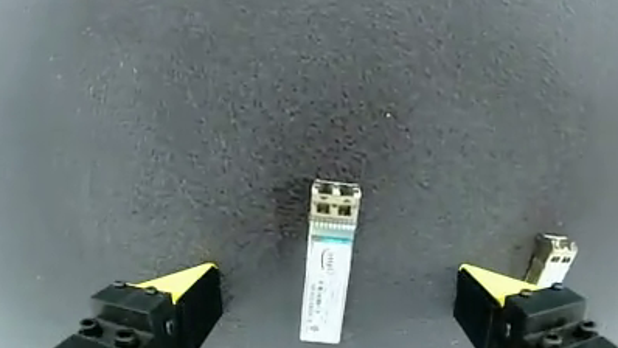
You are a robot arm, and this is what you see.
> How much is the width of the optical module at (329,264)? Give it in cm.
1.3
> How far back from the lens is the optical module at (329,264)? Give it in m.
0.097
